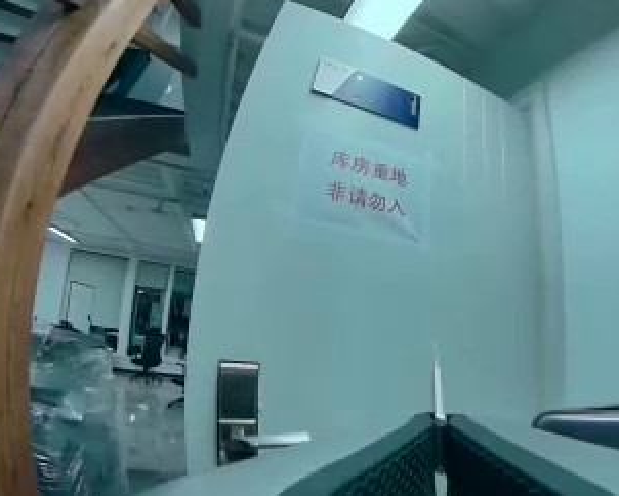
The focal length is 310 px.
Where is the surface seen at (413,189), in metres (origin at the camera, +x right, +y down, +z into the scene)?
(0.236, -0.143, 0.701)

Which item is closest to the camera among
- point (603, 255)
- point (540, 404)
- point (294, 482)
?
point (294, 482)

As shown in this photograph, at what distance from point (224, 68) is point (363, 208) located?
4.166ft

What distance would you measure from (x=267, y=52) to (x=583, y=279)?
98.9 cm

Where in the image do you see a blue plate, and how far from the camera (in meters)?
(369,95), 0.730 meters

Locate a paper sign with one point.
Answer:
[372,181]

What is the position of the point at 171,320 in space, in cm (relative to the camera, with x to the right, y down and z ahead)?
(-215.5, 105.9, 489.3)

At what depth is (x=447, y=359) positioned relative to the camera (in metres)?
0.62

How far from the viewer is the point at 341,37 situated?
755 millimetres

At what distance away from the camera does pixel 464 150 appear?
76.0cm

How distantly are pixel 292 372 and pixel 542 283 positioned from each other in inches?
28.56

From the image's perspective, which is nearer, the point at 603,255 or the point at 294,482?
the point at 294,482

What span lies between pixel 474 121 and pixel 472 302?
541 millimetres

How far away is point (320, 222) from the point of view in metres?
0.65

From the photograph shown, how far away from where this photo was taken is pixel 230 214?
0.62m

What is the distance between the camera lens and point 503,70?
3.366 ft

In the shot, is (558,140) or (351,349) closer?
(351,349)

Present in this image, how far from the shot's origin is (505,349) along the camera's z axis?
65.4cm

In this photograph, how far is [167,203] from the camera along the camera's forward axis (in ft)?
11.60
